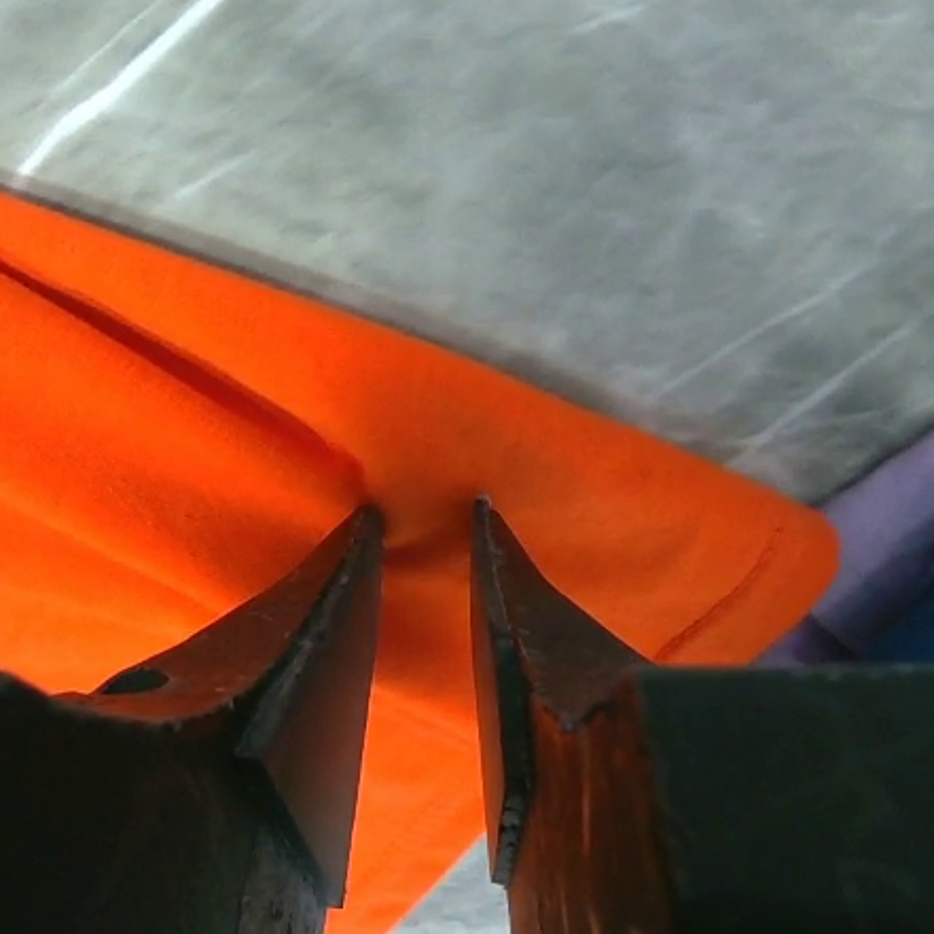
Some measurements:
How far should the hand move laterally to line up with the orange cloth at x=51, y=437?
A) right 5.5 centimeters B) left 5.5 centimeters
B)
